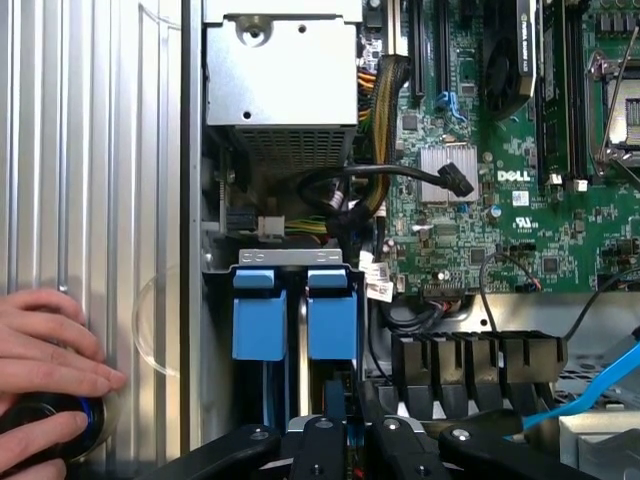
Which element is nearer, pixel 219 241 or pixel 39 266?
pixel 219 241

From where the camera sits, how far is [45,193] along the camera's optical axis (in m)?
0.33

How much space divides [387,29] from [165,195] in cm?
22.7

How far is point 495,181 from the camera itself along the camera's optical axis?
315mm

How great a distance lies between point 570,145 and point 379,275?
18.0 centimetres

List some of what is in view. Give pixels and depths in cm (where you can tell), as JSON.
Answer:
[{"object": "disk", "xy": [332, 322], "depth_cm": 17.1}, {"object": "blue SATA cable", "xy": [593, 386]}, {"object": "grey power-supply box", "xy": [281, 69], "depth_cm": 16.5}, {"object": "round black knob", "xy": [76, 408], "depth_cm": 28.2}, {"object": "green motherboard", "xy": [521, 211], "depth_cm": 31.5}]

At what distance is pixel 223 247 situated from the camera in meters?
0.19

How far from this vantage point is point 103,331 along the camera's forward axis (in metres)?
0.33

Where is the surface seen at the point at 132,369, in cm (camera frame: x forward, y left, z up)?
(32.8, 15.7, -10.5)

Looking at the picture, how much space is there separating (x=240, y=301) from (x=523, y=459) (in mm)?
116

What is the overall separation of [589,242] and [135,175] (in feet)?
1.25

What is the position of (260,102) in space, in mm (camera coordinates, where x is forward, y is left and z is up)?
(164, 25, 59)

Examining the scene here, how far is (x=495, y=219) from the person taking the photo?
1.031ft

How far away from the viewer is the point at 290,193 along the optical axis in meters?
0.30

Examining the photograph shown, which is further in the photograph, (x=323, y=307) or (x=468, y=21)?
(x=468, y=21)

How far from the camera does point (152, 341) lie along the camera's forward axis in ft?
1.08

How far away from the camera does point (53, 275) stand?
1.083 ft

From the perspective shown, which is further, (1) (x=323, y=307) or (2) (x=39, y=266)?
(2) (x=39, y=266)
